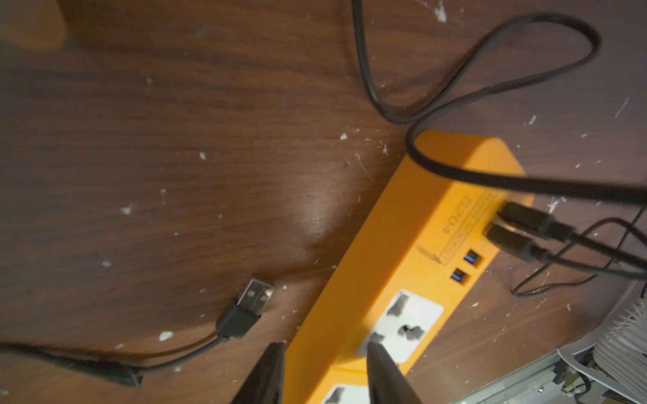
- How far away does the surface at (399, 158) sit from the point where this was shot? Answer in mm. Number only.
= 113
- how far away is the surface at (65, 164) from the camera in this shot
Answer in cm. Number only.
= 6.7
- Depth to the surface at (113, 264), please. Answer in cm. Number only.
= 8.0
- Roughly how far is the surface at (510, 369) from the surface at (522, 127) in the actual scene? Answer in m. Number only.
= 0.277
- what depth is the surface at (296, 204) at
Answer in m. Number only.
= 0.100
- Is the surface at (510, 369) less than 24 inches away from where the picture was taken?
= yes
